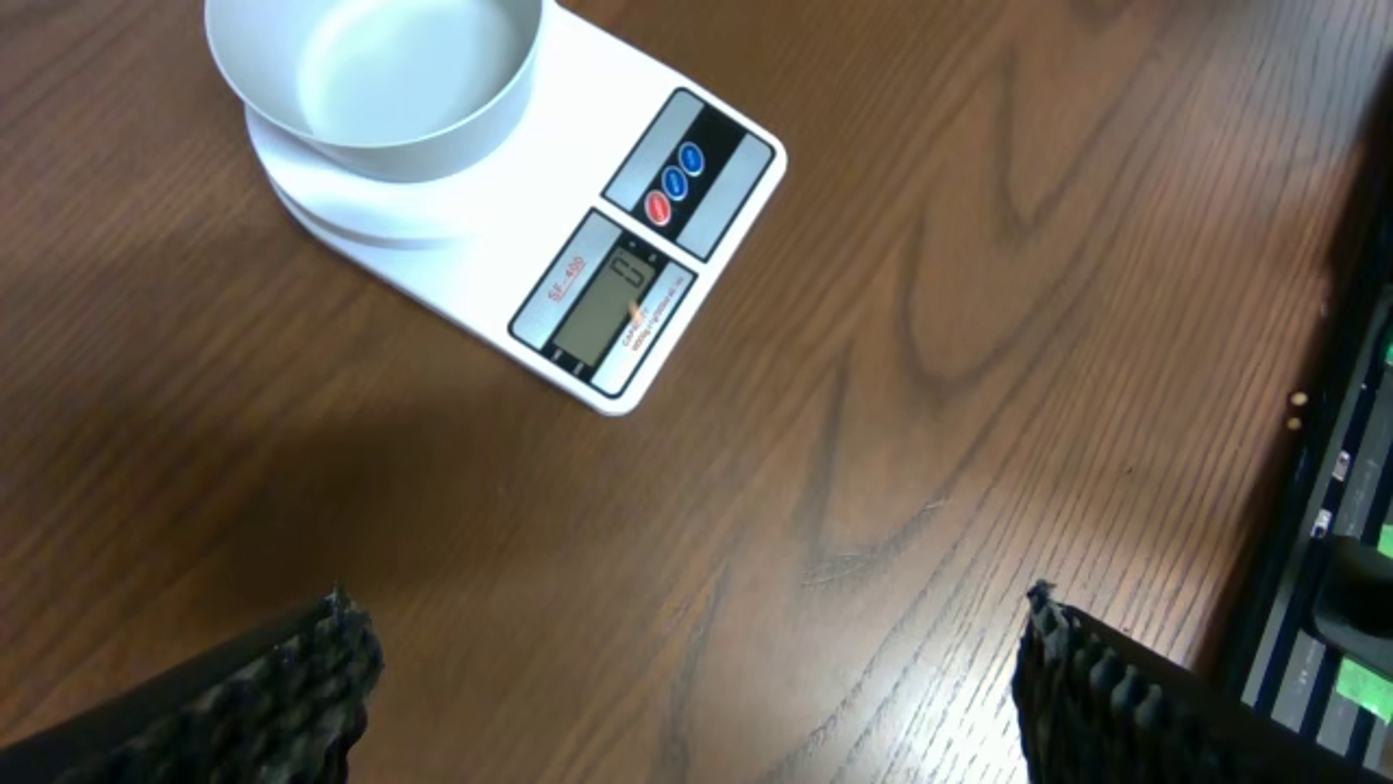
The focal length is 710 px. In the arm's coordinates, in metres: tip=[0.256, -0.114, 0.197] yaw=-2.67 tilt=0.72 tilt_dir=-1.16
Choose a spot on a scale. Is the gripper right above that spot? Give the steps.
Scale: pixel (569, 242)
Going straight down, the gripper lands at: (672, 603)
Gap right in the picture ≈ -0.049 m
Gap up in the picture ≈ 0.148 m
Picture right, in the arm's axes = (cos(yaw), sin(yaw)) = (cos(-2.67), sin(-2.67)) = (-0.891, -0.454)
Picture up, in the arm's axes = (-sin(yaw), cos(yaw)) = (0.454, -0.891)
Move = gap right * picture right + gap up * picture up = -0.049 * (-0.891, -0.454) + 0.148 * (0.454, -0.891) = (0.111, -0.110) m
Target = tip + move = (0.256, -0.114) + (0.111, -0.110) = (0.367, -0.224) m
Distance to move = sqrt(0.111^2 + (-0.110)^2) = 0.156 m
Lined up (within 0.02 m)? 0.156 >= 0.02, so no
